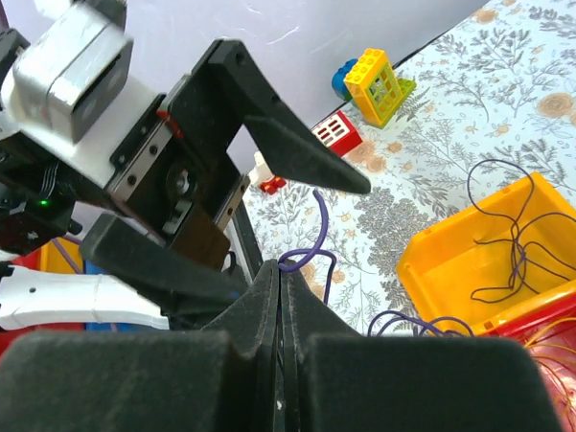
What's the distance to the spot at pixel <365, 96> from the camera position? ~55.8cm
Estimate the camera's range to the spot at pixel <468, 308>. ~42.5cm
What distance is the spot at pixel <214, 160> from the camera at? ~22.5cm
